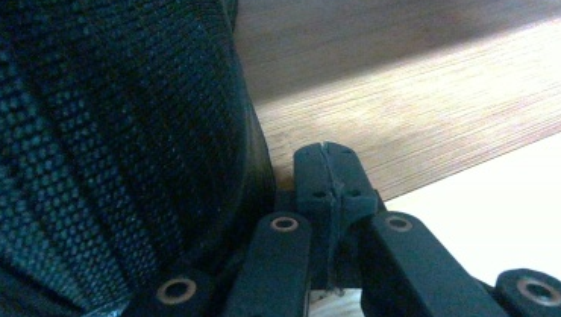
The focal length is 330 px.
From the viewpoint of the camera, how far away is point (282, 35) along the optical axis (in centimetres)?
16.5

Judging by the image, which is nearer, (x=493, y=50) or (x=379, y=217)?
(x=379, y=217)

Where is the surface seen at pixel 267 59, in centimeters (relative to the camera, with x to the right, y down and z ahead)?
(-0.6, -4.6, 15.6)

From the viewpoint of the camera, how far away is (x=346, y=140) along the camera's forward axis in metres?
0.13

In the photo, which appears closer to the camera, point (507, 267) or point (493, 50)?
point (507, 267)

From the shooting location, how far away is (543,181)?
0.12 meters

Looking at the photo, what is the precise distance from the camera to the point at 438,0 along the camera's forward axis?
7.04 inches

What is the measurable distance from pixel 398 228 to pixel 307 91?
3.49 inches

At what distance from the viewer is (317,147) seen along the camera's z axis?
0.10 meters

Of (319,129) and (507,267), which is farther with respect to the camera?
(319,129)

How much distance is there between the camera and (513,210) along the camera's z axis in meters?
0.11

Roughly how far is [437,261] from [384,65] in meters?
0.11

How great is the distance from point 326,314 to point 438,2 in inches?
6.78

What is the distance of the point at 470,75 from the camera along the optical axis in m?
0.15

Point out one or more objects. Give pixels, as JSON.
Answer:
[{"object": "dark mesh shoe", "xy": [99, 149]}]

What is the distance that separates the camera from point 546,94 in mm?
140

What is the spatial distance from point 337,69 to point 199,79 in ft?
0.32

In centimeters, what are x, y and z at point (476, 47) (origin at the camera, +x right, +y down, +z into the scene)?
(9.6, -5.4, 15.7)
